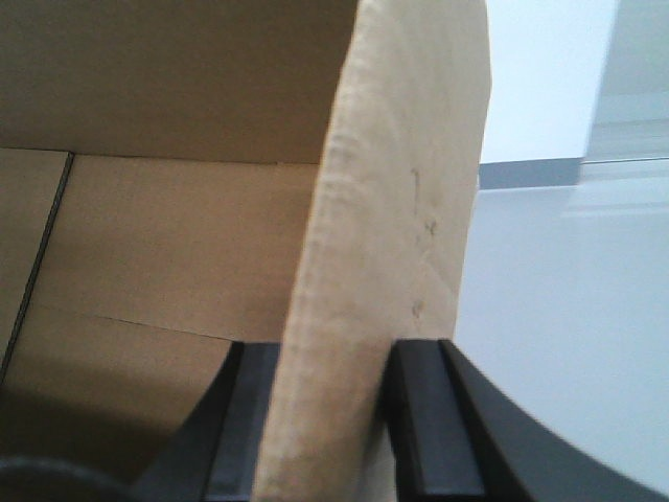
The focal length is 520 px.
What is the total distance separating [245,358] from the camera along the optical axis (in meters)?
0.097

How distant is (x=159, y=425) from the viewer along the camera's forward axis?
345 mm

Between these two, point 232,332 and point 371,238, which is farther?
point 232,332

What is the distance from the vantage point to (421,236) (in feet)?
0.460

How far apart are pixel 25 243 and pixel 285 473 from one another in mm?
425

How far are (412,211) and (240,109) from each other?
0.185 m

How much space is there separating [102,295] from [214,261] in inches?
3.69

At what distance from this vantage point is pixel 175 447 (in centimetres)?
7.8

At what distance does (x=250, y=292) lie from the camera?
0.355 meters

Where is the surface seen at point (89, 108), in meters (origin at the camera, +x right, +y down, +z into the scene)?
(-0.156, -0.081, 0.336)

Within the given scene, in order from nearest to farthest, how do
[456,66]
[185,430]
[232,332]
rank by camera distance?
[185,430]
[456,66]
[232,332]

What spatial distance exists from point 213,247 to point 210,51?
16.7 cm

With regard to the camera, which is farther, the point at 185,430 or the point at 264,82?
the point at 264,82

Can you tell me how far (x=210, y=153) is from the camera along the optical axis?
36.1 cm

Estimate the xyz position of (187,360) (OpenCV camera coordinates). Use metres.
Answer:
(-0.097, 0.084, 0.347)

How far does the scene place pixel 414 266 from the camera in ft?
0.444

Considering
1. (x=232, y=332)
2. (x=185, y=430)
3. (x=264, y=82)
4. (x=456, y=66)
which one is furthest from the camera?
(x=232, y=332)

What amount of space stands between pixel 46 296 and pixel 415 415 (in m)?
0.397

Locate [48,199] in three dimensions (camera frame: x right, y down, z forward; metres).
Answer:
(-0.233, -0.029, 0.430)

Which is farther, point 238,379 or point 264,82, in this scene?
point 264,82

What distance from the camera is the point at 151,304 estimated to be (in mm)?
371

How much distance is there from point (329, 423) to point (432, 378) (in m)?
0.023

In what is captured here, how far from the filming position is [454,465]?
2.99 inches
